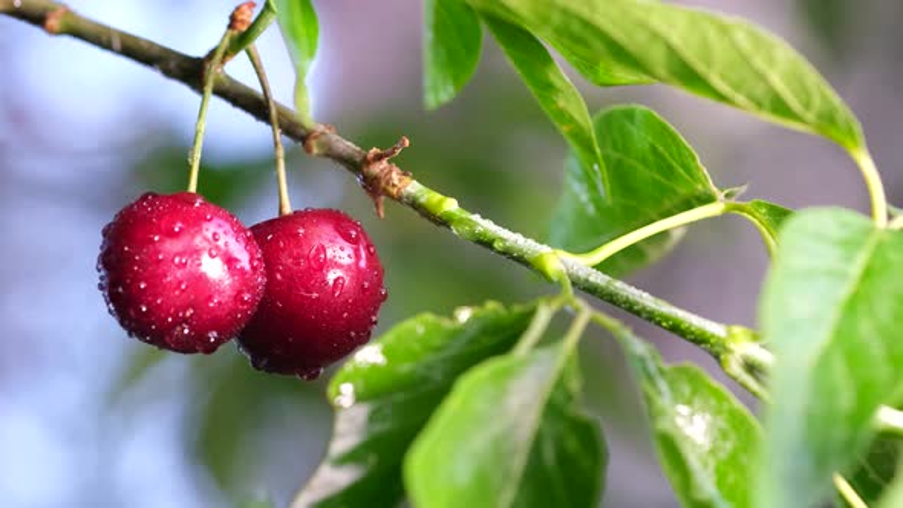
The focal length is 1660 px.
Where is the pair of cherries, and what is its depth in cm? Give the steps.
Location: (242, 282)
Endpoints: (98, 260), (380, 303)
Span in pixels = sqrt((380 - 98)^2 + (303 - 260)^2) = 285 px
True span: about 3.5 cm
Distance = focal length * true span / span in pixels = 1660 * 3.5 / 285 = 20.4 cm
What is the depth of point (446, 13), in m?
0.22
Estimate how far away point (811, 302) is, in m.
0.16
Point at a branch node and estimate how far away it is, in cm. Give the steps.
Location: (384, 175)
Endpoints: (377, 214), (401, 136)
Span in pixels = sqrt((401 - 377)^2 + (214 - 136)^2) = 82 px
True span: about 1.1 cm
Distance = focal length * true span / span in pixels = 1660 * 1.1 / 82 = 22.3 cm
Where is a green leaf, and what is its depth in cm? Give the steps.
Location: (631, 188)
Endpoints: (579, 251), (675, 130)
Span in pixels = sqrt((675 - 579)^2 + (251 - 130)^2) = 154 px
True span: about 2.2 cm
Distance = focal length * true span / span in pixels = 1660 * 2.2 / 154 = 23.7 cm
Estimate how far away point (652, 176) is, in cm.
23.4
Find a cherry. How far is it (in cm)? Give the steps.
Location: (312, 293)
Endpoints: (290, 374), (337, 211)
Span in pixels = sqrt((337 - 290)^2 + (374 - 211)^2) = 170 px
True span: about 2.2 cm
Distance = focal length * true span / span in pixels = 1660 * 2.2 / 170 = 21.5 cm
